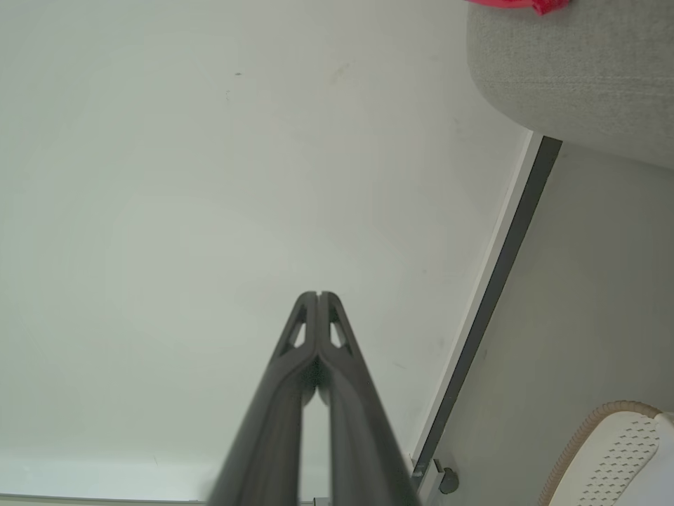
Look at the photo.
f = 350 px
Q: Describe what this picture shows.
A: A closed grey gripper points over a plain pale surface with a dark strip along its edge, with a grey fabric-covered object and a bit of something red at the top right and a white perforated object with a tan edge at the bottom right.
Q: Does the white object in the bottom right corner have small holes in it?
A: Yes, it does.
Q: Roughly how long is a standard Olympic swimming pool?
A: An Olympic swimming pool is 50 metres long.
Q: How far does the spot at (611, 78) lie from the point of view of this shot? [millimetres]
A: approximately 202 mm
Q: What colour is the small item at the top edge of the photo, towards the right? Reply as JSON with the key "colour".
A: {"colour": "red"}
